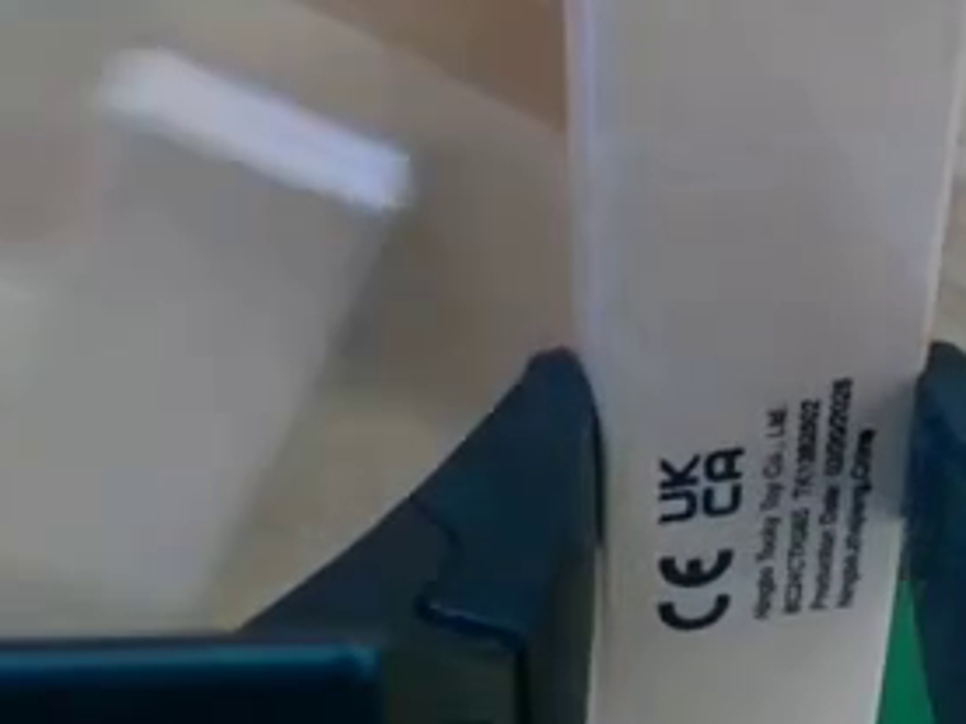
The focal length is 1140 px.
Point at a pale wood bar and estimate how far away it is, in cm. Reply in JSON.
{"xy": [775, 204], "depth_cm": 8.8}
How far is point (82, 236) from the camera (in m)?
0.133
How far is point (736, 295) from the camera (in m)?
0.091
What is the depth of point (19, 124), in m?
0.125
